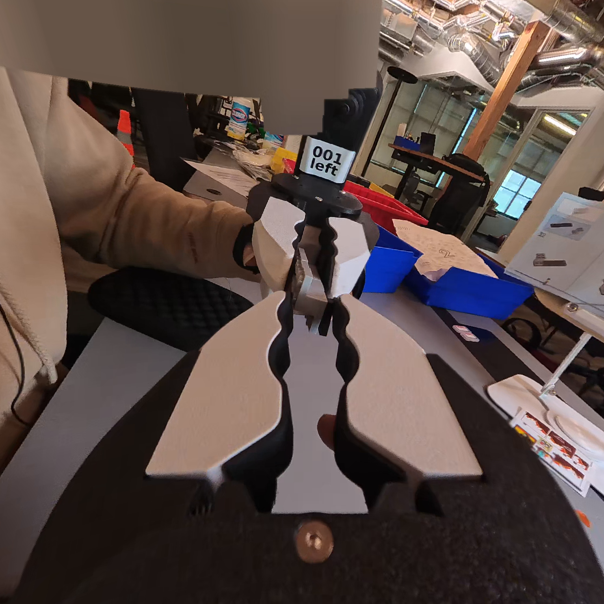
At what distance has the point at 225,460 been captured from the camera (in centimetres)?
6.4

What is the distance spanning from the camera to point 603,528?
299mm

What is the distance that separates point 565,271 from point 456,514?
19.43 inches

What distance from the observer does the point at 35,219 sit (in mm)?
237

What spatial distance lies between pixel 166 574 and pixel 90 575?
0.014m

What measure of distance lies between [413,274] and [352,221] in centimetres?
53.8

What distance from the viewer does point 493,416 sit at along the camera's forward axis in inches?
2.80

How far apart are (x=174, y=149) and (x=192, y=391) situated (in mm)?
1205

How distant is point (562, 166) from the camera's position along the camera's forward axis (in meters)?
4.277

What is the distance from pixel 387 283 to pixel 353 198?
416mm

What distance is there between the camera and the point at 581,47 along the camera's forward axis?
3.381m

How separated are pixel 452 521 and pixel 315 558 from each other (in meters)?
0.025

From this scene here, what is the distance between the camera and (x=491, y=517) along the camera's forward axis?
0.052 metres

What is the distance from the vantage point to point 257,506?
0.221m

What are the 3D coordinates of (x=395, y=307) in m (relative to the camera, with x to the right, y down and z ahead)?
(0.191, 0.012, 0.623)

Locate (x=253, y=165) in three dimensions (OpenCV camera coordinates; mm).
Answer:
(-175, -517, 1257)

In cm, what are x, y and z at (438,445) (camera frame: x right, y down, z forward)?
(3.0, 3.1, 6.5)

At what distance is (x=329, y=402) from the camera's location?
337 mm
